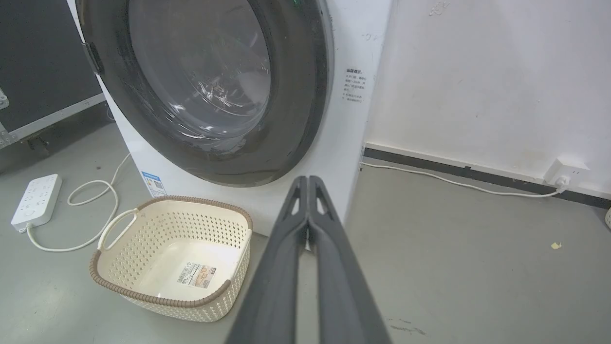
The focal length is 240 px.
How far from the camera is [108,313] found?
51.6cm

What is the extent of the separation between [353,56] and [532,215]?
0.900m

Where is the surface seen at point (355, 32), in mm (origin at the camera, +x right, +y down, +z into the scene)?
(65, -181, 307)

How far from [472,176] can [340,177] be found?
0.730m

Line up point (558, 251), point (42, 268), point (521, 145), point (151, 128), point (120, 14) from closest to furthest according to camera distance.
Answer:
1. point (120, 14)
2. point (151, 128)
3. point (42, 268)
4. point (558, 251)
5. point (521, 145)

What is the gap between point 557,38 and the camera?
24.21 inches

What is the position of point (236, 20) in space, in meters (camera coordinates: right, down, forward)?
(-0.115, -0.253, 0.388)

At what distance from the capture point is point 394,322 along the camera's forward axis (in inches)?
20.97

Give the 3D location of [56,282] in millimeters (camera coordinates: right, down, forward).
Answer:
(-633, 281, 561)

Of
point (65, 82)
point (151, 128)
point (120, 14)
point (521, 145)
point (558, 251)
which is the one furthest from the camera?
point (65, 82)

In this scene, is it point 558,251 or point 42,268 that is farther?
point 558,251

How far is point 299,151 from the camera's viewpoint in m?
0.393

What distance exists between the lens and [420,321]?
0.537m

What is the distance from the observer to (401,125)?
2.945ft

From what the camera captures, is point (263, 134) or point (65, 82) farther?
point (65, 82)

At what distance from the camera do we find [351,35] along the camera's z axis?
310 millimetres

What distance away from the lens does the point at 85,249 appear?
63.6 centimetres

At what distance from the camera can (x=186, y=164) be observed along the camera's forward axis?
527mm

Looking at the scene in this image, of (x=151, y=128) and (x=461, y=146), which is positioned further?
(x=461, y=146)

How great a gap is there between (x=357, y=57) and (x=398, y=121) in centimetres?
63.4

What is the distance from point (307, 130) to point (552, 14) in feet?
2.568

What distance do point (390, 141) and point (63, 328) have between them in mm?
1094

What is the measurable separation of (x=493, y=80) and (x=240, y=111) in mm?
769
